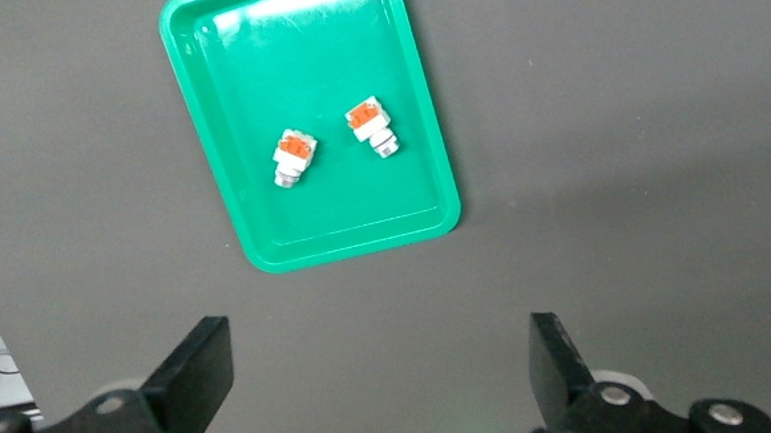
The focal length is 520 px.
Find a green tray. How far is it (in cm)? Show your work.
Pixel: (279, 45)
Endpoints: (205, 148), (424, 77)
Apparent span = √((424 − 205)² + (148 − 77)²) = 230 px
True span ≈ 26.5 cm
Depth = focal length × true span / apparent span = 520 × 26.5 / 230 = 59.9 cm
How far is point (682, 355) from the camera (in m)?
0.622
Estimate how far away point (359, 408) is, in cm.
68.7
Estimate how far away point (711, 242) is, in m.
0.583
